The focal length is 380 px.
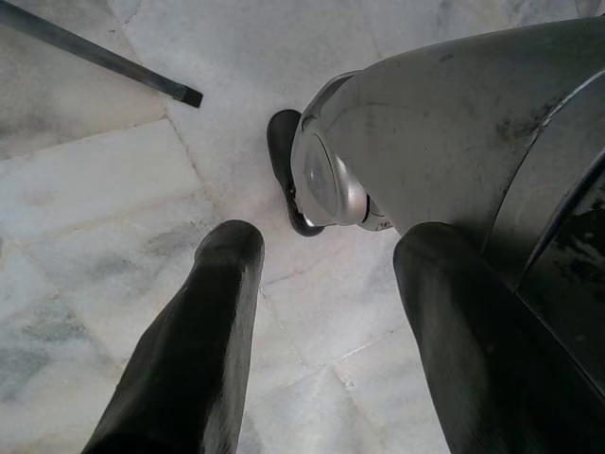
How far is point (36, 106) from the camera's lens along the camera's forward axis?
488 mm

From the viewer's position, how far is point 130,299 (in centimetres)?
57.5

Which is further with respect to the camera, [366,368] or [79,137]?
[366,368]

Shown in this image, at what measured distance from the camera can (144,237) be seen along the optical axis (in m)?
0.554

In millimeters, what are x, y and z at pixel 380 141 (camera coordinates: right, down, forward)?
(29, -34, 144)

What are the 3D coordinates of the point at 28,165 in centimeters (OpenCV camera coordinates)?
(-37.5, -9.0, 50.6)

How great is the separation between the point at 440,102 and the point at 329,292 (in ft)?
1.734

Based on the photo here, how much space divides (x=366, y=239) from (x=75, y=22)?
49.4 cm

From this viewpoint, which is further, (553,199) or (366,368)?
(366,368)

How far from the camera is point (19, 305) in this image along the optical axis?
555mm

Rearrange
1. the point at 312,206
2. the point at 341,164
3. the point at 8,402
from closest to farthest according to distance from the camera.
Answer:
1. the point at 341,164
2. the point at 312,206
3. the point at 8,402

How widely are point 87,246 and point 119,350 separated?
0.574ft

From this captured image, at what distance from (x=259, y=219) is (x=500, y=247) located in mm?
499

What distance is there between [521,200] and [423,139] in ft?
0.129

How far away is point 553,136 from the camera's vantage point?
0.237ft

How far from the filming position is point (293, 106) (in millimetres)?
531

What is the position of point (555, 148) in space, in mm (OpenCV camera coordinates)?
(48, -16, 72)

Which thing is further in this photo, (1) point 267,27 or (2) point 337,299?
(2) point 337,299

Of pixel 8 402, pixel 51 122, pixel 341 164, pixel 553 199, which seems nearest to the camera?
pixel 553 199

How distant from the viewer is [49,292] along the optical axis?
556 millimetres

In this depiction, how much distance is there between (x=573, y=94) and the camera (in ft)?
0.231

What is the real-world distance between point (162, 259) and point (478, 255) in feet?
1.793

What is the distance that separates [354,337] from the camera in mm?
640
